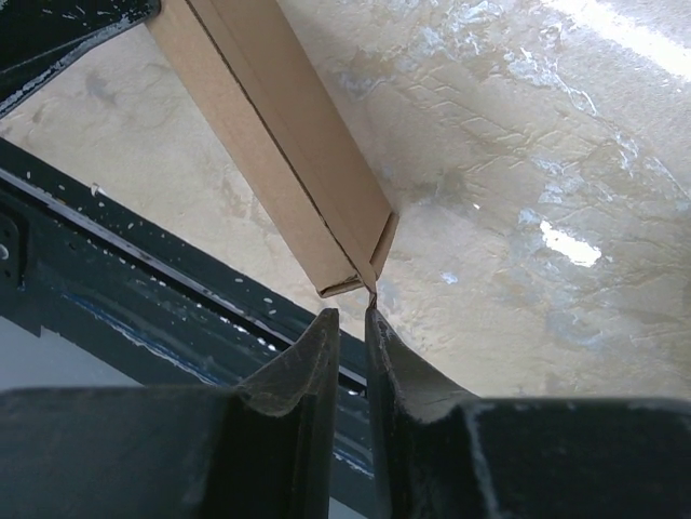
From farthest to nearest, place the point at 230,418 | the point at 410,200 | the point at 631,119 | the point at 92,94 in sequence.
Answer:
the point at 92,94 → the point at 410,200 → the point at 631,119 → the point at 230,418

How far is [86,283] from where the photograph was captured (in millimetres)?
327

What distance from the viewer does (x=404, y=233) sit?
0.789ft

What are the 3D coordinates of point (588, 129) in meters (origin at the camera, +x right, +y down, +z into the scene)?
(0.107, -0.063, 0.192)

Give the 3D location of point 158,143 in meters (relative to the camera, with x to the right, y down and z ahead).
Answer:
(-0.121, -0.076, 0.261)

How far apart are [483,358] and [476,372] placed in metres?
0.012

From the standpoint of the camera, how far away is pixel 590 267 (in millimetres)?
219

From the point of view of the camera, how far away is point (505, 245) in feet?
0.745

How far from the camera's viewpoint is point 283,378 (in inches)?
3.32

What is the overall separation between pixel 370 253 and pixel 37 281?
1.019ft

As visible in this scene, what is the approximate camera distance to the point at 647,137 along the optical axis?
0.187m

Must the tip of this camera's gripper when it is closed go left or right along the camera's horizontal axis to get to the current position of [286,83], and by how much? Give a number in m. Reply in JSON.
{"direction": "left", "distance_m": 0.027}

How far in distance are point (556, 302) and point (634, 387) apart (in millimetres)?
71

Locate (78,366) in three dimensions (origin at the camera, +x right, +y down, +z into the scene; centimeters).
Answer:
(-24.4, 8.8, 37.1)

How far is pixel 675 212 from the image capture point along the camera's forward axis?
19.7 cm

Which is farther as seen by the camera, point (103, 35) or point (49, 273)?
point (49, 273)

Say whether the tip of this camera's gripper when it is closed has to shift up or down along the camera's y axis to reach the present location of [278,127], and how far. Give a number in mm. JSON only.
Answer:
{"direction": "up", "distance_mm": 68}

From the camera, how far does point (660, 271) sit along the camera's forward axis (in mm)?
210

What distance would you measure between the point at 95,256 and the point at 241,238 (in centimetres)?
12.8

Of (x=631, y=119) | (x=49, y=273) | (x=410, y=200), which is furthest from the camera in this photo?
(x=49, y=273)

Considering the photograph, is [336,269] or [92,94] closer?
[336,269]

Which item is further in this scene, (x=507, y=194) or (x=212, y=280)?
(x=212, y=280)

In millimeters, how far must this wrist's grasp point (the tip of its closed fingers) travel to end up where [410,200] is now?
103

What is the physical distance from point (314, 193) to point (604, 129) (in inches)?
5.38

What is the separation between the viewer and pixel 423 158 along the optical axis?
0.219 m

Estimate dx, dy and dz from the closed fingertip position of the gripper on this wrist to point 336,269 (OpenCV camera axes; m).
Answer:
(-0.005, -0.016, 0.015)
